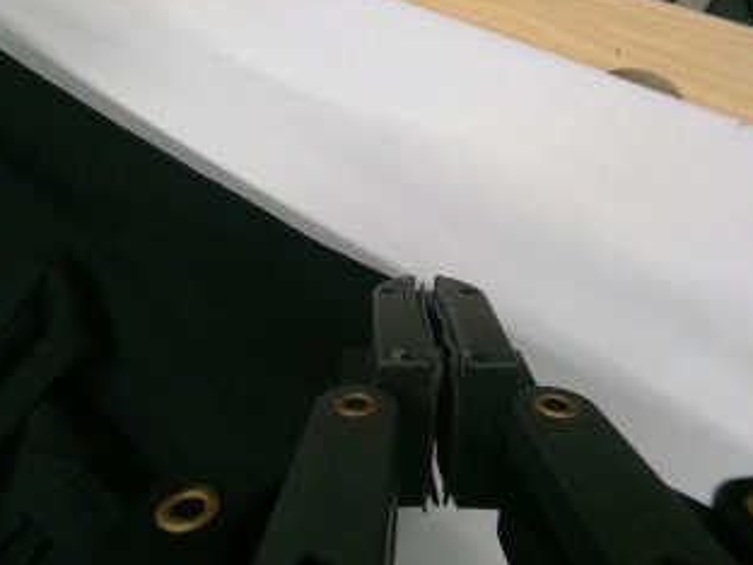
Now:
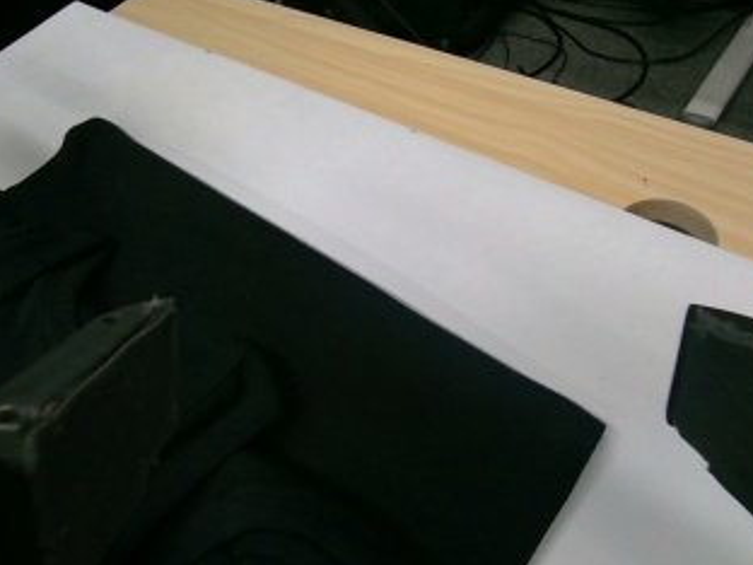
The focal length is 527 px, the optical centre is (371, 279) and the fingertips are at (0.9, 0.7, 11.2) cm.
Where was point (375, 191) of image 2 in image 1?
[353, 53]
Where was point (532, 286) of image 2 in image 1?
[509, 137]
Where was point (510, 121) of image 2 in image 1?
out of view
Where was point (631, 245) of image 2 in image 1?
[604, 100]
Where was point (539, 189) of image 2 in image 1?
[517, 51]
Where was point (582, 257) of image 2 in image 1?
[558, 111]
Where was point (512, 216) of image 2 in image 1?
[490, 74]
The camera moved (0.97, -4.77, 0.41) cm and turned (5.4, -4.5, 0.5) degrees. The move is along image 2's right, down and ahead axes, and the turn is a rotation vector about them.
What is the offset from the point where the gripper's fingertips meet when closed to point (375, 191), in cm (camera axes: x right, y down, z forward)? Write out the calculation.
Match in image 1: (353, 53)
Lens distortion: small
Without the rotation = (353, 53) rotated by (-5.4, 4.5, -0.5) degrees = (393, 110)
Parallax in y = 110 − 191 = -81 px
Pixels from centre = 110 − 279 = -169 px
Depth = (focal length × move down − pixels from centre × move ahead) / parallax = (527 × (-4.77) − (-169) × 0.41) / (-81) = (-2513.79 − (-69.29)) / (-81) = -2444.5 / (-81) = 30.2 cm
Right of the camera = (x − centre x) × depth / focal length = (375 − 371) × 30.2 / 527 = 0.2 cm
Down from the camera = (y − centre y) × depth / focal length = (191 − 279) × 30.2 / 527 = -5.0 cm
Offset = (right, down, depth) − fingertips = (0.2, -5.0, 30.2) − (0.9, 0.7, 11.2) = (-0.7, -5.7, 19.0) cm
Between the fingers? no
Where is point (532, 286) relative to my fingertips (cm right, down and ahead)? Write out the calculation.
Match in image 1: (509, 137)
Lens distortion: small
Without the rotation = (509, 137) rotated by (-5.4, 4.5, -0.5) degrees = (550, 185)
Parallax in y = 185 − 286 = -101 px
Pixels from centre = 185 − 279 = -94 px
Depth = (focal length × move down − pixels from centre × move ahead) / parallax = (527 × (-4.77) − (-94) × 0.41) / (-101) = (-2513.79 − (-38.54)) / (-101) = -2475.25 / (-101) = 24.5 cm
Right of the camera = (x − centre x) × depth / focal length = (532 − 371) × 24.5 / 527 = 7.5 cm
Down from the camera = (y − centre y) × depth / focal length = (286 − 279) × 24.5 / 527 = 0.3 cm
Offset = (right, down, depth) − fingertips = (7.5, 0.3, 24.5) − (0.9, 0.7, 11.2) = (6.6, -0.4, 13.3) cm
Between the fingers? no
